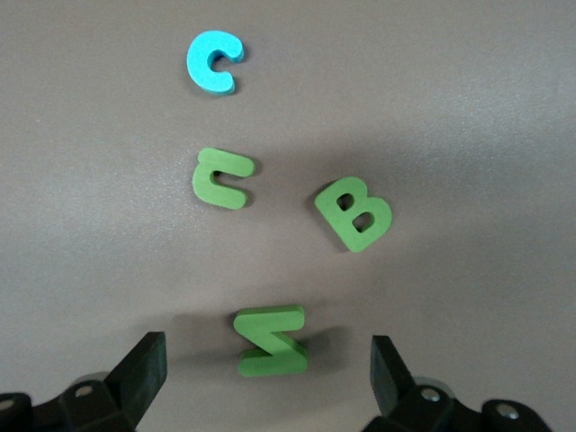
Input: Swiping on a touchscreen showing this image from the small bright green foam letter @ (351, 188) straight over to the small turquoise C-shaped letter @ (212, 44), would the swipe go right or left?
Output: left
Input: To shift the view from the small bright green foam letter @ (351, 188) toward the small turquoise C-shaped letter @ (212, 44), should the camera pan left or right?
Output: left
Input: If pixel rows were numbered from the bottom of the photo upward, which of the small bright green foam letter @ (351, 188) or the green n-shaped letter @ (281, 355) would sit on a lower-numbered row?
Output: the green n-shaped letter
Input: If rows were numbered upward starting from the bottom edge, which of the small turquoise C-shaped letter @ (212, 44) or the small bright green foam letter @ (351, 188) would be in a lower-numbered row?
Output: the small bright green foam letter
